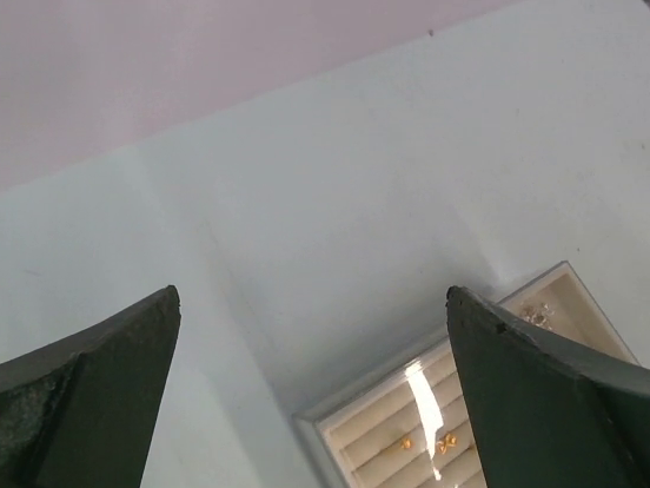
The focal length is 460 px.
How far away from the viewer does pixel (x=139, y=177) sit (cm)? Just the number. 40.8
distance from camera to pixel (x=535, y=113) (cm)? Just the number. 52.8
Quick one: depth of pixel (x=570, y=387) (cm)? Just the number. 7.8
